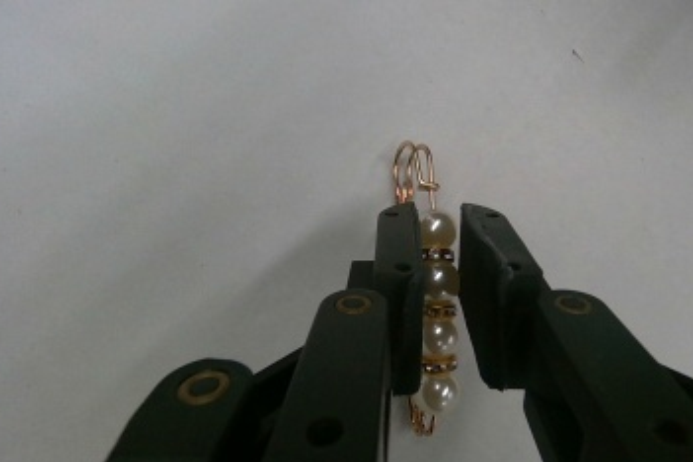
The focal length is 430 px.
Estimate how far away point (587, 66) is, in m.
0.15
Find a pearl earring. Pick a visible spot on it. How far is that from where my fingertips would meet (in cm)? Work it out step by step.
Where the fingertips would meet: pixel (447, 244), depth ~ 11.2 cm
Pearl earring: pixel (433, 399), depth ~ 9.6 cm
Forward = object depth - fingertip depth = 9.6 - 11.2 = -1.6 cm
Right of the fingertips ~ -0.4 cm
Down from the fingertips ~ 3.4 cm
Straight-line distance = sqrt(forward**2 + right**2 + down**2) = sqrt((-1.6)**2 + (-0.4)**2 + 3.4**2) = 3.8 cm
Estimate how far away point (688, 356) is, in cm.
13.9
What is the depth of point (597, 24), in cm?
15.1
